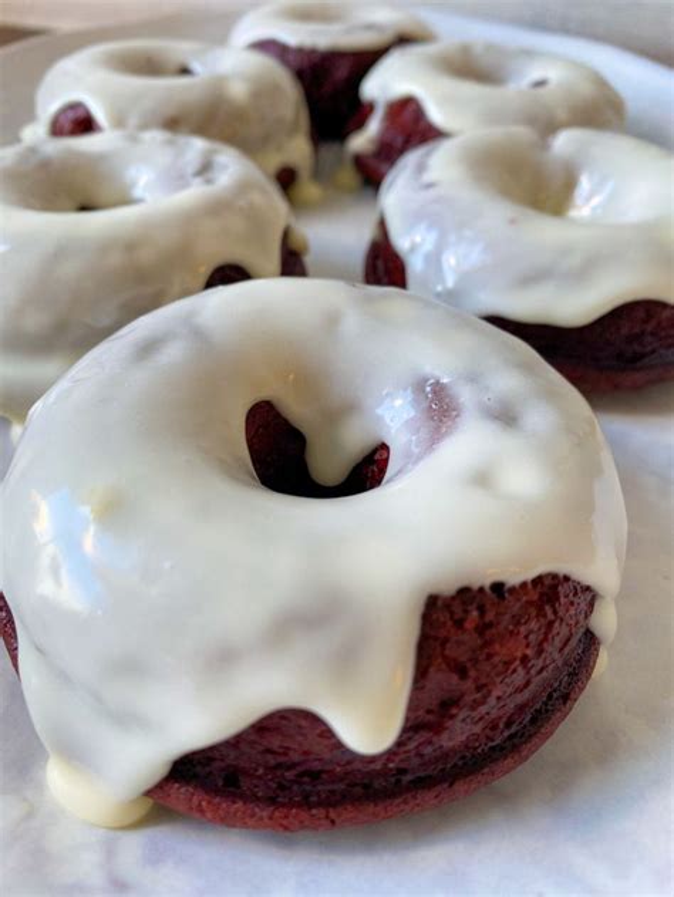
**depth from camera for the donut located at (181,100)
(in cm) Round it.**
That's 43 cm.

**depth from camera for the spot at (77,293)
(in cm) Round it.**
That's 35 cm.

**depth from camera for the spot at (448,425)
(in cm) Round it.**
That's 30 cm.

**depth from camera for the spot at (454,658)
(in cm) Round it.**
That's 28 cm.

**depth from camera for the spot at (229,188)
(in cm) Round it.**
That's 38 cm.

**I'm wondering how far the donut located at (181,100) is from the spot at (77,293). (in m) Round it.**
Somewhere around 0.10 m.

